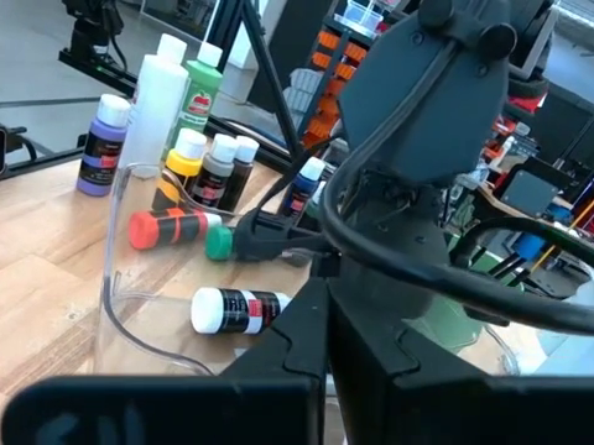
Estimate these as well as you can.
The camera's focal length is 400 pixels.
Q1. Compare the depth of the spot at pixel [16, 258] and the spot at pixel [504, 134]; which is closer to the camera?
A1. The spot at pixel [16, 258] is closest.

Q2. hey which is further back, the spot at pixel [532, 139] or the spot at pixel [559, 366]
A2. The spot at pixel [532, 139].

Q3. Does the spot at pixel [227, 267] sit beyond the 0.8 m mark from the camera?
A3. No.

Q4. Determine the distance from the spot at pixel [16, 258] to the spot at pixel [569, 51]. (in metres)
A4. My estimate is 4.835 m.

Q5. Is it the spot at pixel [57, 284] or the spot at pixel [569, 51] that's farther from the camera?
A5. It's the spot at pixel [569, 51].

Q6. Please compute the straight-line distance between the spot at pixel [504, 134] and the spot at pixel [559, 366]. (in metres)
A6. Approximately 1.882 m.

